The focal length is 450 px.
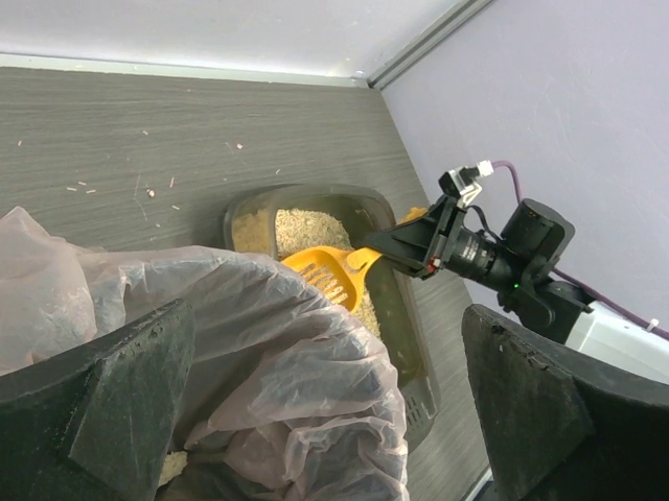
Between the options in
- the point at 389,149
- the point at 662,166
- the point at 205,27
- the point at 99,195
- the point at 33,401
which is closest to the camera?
the point at 33,401

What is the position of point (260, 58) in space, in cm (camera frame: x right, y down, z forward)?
(-11.2, -29.1, 68.4)

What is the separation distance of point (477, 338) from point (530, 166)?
28.88 inches

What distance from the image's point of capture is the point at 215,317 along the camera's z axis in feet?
0.91

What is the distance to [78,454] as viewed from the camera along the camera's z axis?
0.266 feet

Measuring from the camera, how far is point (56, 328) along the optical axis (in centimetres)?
17.4

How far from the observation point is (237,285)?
260mm

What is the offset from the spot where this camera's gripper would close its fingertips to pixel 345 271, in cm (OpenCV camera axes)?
(1.5, 0.7, 39.1)

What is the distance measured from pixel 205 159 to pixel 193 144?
0.075 feet

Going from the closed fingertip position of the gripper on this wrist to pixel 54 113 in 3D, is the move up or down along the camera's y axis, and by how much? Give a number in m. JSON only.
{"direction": "up", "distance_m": 0.163}

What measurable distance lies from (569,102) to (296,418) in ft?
2.22

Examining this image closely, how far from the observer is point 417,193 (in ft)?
2.87

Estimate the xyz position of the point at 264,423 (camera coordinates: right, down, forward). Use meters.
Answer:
(-0.048, 0.119, 0.310)

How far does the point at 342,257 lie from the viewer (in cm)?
54.7

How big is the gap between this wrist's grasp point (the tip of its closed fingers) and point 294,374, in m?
0.16

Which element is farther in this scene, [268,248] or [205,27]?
[205,27]

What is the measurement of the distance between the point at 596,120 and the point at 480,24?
258 millimetres

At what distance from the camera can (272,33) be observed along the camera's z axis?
0.64m

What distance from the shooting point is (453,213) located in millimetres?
550

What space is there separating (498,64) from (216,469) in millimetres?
750

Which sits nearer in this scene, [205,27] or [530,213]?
[530,213]

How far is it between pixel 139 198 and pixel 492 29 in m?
0.65

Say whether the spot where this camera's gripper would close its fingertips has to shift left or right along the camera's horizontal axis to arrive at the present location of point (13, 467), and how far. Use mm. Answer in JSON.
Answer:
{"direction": "left", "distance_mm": 44}

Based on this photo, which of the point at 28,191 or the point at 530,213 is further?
the point at 530,213

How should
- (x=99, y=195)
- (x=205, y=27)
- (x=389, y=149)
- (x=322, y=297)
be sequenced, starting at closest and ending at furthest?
(x=322, y=297)
(x=99, y=195)
(x=205, y=27)
(x=389, y=149)

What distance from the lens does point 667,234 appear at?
0.67 metres

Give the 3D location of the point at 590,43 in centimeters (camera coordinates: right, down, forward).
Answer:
(39.1, -31.7, 68.6)
